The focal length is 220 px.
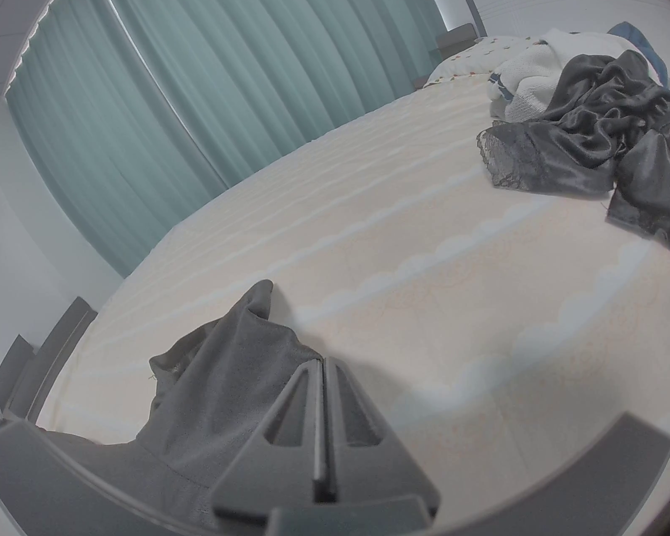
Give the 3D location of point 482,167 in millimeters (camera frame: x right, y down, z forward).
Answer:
(151, -98, 184)

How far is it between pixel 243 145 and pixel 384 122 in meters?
0.995

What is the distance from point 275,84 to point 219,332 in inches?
53.84

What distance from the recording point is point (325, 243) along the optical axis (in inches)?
8.34

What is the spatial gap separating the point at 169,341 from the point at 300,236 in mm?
201

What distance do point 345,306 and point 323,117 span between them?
132.7 centimetres

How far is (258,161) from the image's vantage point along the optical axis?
121.8cm

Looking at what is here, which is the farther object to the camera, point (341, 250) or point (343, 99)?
point (343, 99)

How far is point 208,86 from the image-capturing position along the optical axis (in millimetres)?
879

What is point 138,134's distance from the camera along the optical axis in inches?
37.36

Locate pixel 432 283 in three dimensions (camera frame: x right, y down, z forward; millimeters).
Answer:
(60, 10, 129)

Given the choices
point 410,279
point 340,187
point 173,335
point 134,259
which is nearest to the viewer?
point 410,279

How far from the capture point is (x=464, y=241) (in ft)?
0.453

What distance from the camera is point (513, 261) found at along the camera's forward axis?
4.33 inches

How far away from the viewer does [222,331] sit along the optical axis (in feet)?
0.470

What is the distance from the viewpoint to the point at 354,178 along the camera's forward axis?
0.994ft

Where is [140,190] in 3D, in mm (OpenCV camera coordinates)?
(-1457, -557, 1198)

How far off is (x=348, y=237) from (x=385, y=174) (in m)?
0.127

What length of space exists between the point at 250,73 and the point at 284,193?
1.111 m

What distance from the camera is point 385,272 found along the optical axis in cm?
15.2

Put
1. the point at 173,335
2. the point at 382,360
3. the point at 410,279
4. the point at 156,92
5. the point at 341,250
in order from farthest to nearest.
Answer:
the point at 156,92 → the point at 173,335 → the point at 341,250 → the point at 410,279 → the point at 382,360

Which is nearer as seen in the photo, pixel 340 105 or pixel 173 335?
pixel 173 335
